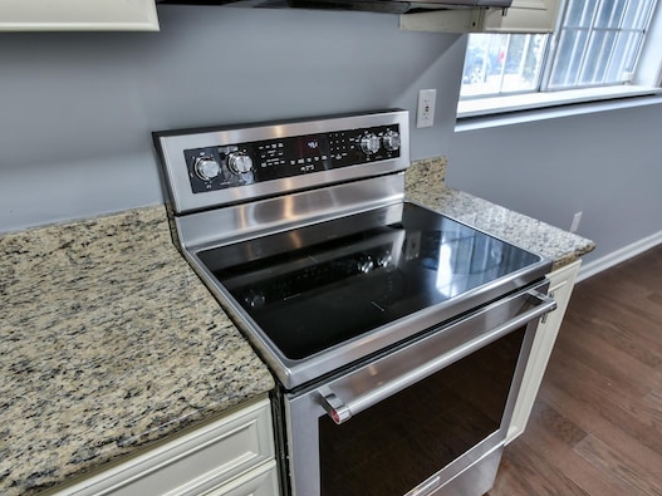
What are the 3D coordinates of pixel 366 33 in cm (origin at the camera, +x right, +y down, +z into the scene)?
(9, -56, 116)

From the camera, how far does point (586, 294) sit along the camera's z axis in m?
2.38

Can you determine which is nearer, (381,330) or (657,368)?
(381,330)

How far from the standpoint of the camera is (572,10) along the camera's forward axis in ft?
6.74

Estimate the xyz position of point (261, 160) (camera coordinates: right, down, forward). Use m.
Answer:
(-0.16, -0.21, 1.06)

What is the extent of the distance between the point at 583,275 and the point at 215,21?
7.84 feet

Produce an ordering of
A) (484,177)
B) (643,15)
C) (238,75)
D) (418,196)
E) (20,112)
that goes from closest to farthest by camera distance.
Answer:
(20,112) < (238,75) < (418,196) < (484,177) < (643,15)

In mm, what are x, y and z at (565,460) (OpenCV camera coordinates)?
(801, 723, 1482)

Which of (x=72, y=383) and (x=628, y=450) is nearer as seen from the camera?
(x=72, y=383)

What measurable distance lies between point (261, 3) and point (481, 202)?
2.68 feet

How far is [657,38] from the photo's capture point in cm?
239

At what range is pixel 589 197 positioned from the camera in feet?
7.29

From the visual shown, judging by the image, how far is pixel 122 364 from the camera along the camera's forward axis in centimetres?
69

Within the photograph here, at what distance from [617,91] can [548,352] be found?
5.82 ft

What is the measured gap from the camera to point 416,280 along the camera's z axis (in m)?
0.92

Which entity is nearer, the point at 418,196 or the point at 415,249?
the point at 415,249

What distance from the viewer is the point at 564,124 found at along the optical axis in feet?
6.22

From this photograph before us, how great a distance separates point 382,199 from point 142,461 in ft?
2.95

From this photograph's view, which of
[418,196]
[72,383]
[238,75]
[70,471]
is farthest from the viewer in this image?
[418,196]

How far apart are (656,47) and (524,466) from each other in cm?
238

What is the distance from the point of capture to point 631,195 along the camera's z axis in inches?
97.2

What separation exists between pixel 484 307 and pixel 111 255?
2.66 ft

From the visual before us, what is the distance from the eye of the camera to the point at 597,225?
238cm
